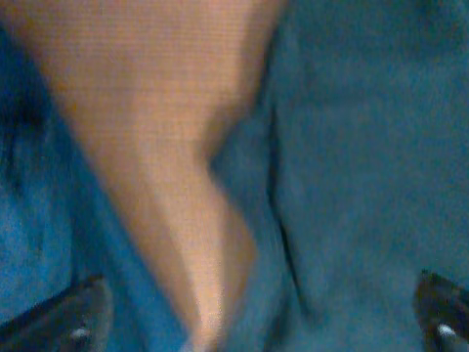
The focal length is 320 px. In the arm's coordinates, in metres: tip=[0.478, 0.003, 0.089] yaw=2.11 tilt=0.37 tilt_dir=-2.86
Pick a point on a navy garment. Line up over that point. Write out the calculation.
Navy garment: at (39, 238)
Where the gripper would land: (247, 215)
Error right in the image ≈ -0.094 m
Error up in the image ≈ 0.000 m
Image right, in the arm's axes = (cos(yaw), sin(yaw)) = (cos(2.11), sin(2.11)) = (-0.513, 0.858)
Image up, in the arm's axes = (-sin(yaw), cos(yaw)) = (-0.858, -0.513)
Move = error right × image right + error up × image up = -0.094 × (-0.513, 0.858) + 0.000 × (-0.858, -0.513) = (0.048, -0.081) m
Target = tip + move = (0.478, 0.003) + (0.048, -0.081) = (0.526, -0.078) m
Distance to move = √(0.048² + (-0.081)²) = 0.094 m
Lined up to begin with (within 0.02 m)? 0.094 ≥ 0.02, so no
